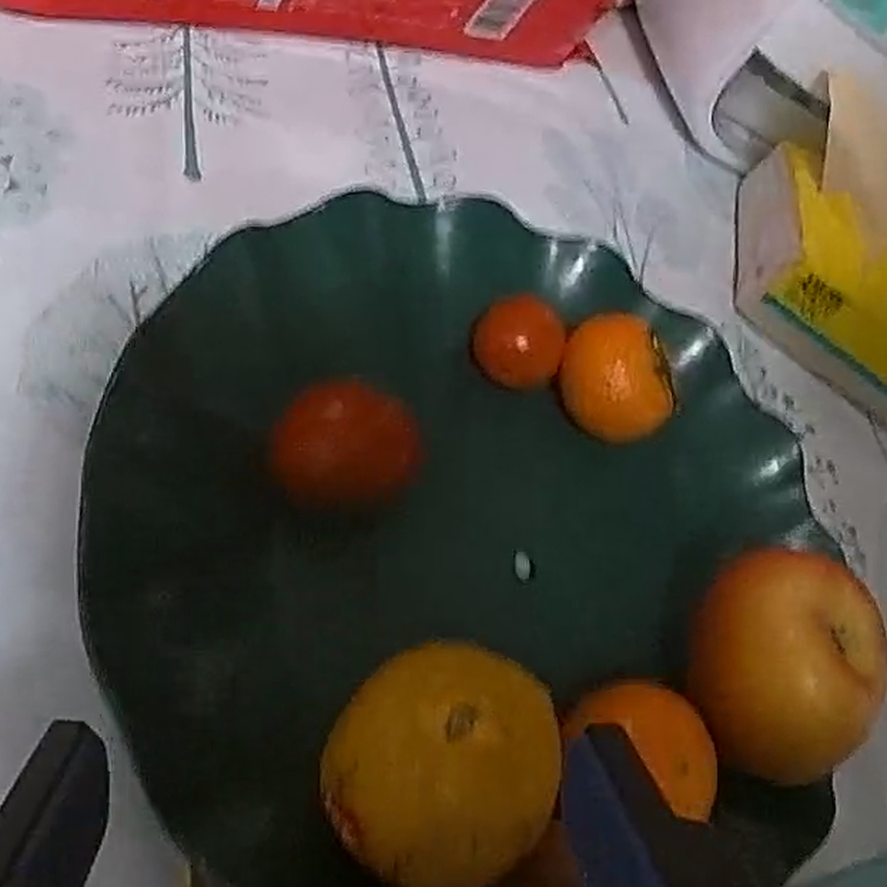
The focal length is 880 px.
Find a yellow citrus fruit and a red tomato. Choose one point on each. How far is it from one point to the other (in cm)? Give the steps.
Yellow citrus fruit: pixel (441, 769), depth ~ 16.4 cm
Red tomato: pixel (344, 441), depth ~ 20.7 cm
Gap in the image plane ~ 6.9 cm
Depth gap = 20.7 - 16.4 = 4.3 cm
Straight-line distance = sqrt(gap in the image plane**2 + depth gap**2) = sqrt(6.9**2 + 4.3**2) = 8.1 cm
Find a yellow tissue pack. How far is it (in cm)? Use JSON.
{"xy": [873, 305], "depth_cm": 31.0}
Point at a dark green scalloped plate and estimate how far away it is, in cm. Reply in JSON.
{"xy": [186, 549], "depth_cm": 20.3}
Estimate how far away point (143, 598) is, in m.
0.189
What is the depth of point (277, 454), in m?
0.216
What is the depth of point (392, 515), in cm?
23.8
